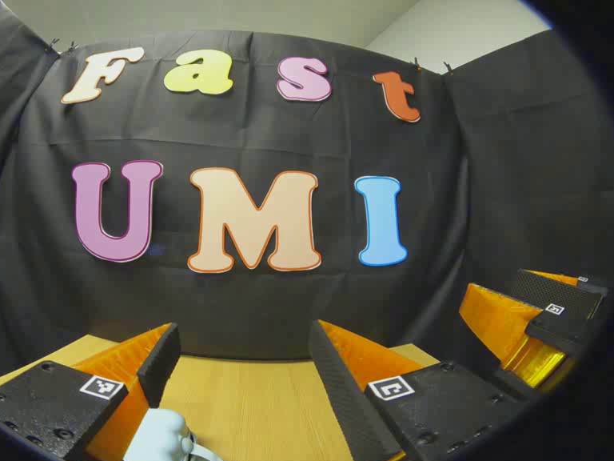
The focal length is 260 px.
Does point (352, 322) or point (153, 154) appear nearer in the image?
point (153, 154)

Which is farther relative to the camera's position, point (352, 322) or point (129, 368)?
point (352, 322)

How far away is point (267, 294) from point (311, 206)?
0.29 meters

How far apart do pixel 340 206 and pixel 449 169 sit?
0.46m

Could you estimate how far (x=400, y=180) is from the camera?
760mm

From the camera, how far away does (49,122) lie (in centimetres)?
43.0

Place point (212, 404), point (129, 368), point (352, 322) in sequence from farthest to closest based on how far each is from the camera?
point (352, 322)
point (212, 404)
point (129, 368)

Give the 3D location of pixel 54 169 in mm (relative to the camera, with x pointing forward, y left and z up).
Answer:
(458, 735, 201)

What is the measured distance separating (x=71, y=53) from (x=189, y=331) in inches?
49.62

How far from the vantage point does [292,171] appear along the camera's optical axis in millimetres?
663

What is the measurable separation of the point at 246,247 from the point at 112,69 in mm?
809

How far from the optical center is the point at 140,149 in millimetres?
547

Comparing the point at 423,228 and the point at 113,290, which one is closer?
the point at 113,290

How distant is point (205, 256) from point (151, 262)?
5.95 inches

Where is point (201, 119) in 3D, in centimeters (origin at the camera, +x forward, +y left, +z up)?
(59.1, 27.6, 34.5)

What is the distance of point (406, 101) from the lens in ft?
2.52

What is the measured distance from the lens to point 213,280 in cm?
62.3

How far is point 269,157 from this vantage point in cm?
64.6

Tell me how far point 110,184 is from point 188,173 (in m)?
0.23

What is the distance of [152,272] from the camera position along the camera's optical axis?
57.6 centimetres

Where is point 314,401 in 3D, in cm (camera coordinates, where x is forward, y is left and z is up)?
(49.5, -5.0, -46.9)

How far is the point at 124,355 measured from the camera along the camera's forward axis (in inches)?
3.18

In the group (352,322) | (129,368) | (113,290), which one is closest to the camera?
(129,368)
